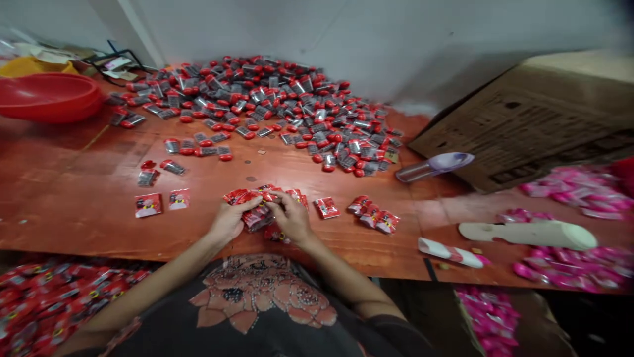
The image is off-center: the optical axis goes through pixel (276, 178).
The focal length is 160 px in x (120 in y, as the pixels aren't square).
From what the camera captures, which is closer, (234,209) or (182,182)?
(234,209)

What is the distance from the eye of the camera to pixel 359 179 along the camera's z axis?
51.5cm

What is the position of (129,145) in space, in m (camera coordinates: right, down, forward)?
(-0.454, -0.135, 0.478)

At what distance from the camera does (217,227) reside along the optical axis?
0.269m

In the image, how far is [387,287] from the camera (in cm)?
70.6

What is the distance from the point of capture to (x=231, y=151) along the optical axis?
50.2cm

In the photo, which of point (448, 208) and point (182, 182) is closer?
point (182, 182)

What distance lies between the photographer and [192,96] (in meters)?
0.565

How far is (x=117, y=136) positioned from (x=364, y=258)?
33.43 inches

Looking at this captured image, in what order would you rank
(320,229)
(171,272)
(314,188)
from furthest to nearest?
(314,188)
(320,229)
(171,272)

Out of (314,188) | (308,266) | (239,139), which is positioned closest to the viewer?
(308,266)

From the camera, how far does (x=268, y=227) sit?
1.286 ft

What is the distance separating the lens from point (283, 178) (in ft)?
1.567

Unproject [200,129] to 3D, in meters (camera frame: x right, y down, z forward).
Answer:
(-0.267, -0.223, 0.541)

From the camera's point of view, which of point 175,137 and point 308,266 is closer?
point 308,266

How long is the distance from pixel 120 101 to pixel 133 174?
1.201ft

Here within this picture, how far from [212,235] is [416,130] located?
1.025 metres

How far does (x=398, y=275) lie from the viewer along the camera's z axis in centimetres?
39.4

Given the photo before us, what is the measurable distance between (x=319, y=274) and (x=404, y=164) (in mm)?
573

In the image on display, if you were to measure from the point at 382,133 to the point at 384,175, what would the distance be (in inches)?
9.28

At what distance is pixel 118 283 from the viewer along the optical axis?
1.428 ft

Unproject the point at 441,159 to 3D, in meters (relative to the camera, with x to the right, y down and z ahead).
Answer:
(0.459, -0.071, 0.436)

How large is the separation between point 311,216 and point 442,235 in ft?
1.400
